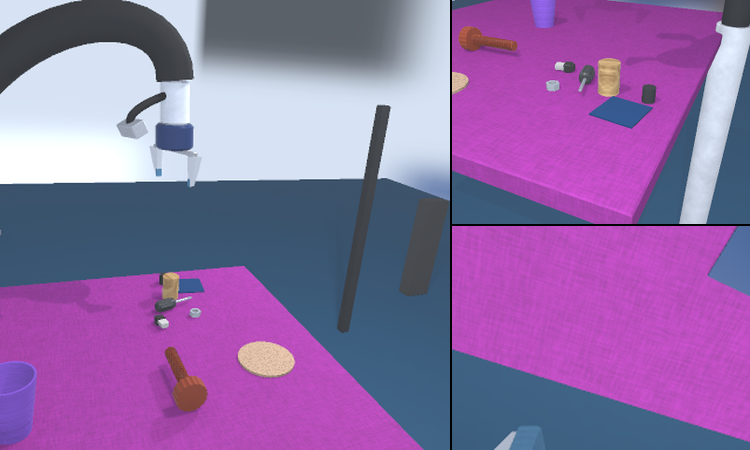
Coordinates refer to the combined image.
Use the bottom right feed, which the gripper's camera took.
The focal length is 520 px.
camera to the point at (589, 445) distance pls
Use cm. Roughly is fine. 179 cm.
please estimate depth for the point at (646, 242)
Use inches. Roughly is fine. 15 in.
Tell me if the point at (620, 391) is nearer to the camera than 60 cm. Yes.
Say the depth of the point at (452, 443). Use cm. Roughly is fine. 189 cm.
